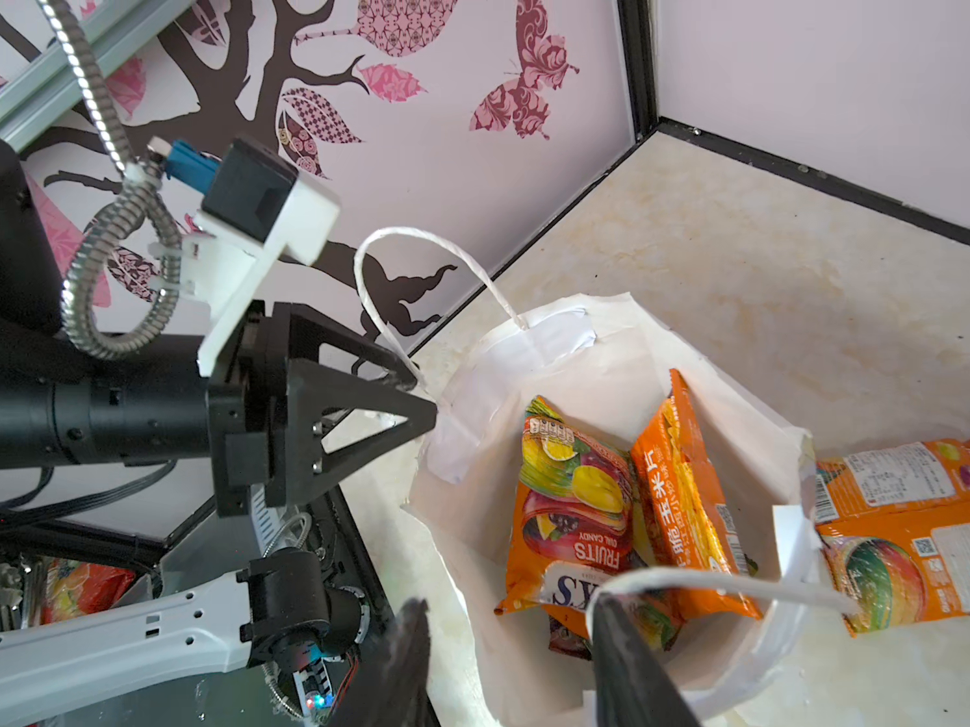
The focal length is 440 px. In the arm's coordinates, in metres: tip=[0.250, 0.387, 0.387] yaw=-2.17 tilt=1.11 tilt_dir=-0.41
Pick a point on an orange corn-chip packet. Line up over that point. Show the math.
Orange corn-chip packet: pixel (920, 475)
Spot straight below the gripper: (652, 675)
Gap right in the image ≈ 0.235 m
Gap up in the image ≈ 0.121 m
Image right, in the arm's axes = (cos(yaw), sin(yaw)) = (cos(-2.17), sin(-2.17)) = (-0.564, -0.826)
Image up, in the arm's axes = (-sin(yaw), cos(yaw)) = (0.826, -0.564)
Move = gap right * image right + gap up * image up = 0.235 * (-0.564, -0.826) + 0.121 * (0.826, -0.564) = (-0.033, -0.262) m
New position = tip + move = (0.250, 0.387) + (-0.033, -0.262) = (0.217, 0.125) m
Length of the move = sqrt((-0.033)^2 + (-0.262)^2) = 0.264 m
Lined up before moving (within 0.02 m)? 0.264 >= 0.02, so no
